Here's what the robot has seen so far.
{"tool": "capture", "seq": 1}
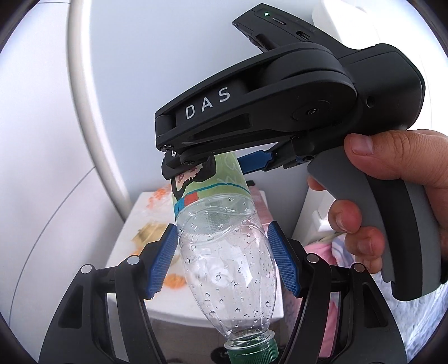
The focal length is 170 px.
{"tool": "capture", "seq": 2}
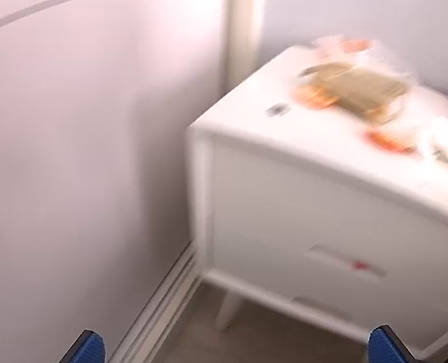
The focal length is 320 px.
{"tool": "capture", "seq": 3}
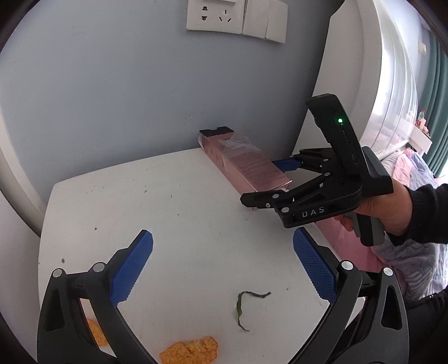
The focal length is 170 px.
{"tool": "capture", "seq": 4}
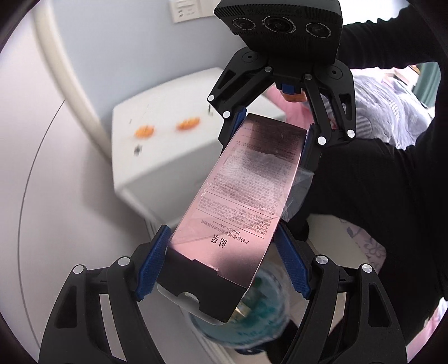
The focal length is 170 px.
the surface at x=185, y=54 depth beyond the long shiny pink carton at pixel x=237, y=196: 31 centimeters
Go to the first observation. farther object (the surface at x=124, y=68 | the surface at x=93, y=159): the surface at x=93, y=159
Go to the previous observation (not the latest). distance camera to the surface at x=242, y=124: 33 centimeters
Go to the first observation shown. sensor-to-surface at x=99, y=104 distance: 37 centimeters
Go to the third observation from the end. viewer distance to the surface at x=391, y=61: 46 centimeters
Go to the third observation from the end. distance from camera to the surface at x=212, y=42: 55 centimeters
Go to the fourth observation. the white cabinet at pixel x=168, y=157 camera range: 32 centimeters
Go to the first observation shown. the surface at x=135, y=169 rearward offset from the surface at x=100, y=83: 16 centimeters
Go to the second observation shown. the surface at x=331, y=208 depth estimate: 30 centimeters
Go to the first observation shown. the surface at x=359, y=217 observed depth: 8 centimeters
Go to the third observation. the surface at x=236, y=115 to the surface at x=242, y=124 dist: 3 centimeters
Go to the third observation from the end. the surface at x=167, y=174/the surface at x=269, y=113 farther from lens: the surface at x=167, y=174
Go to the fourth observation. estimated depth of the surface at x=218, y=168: 12 centimeters
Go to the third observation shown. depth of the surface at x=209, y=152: 29 centimeters
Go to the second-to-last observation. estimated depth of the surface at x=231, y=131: 31 centimeters
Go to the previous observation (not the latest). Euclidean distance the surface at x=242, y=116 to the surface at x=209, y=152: 10 centimeters
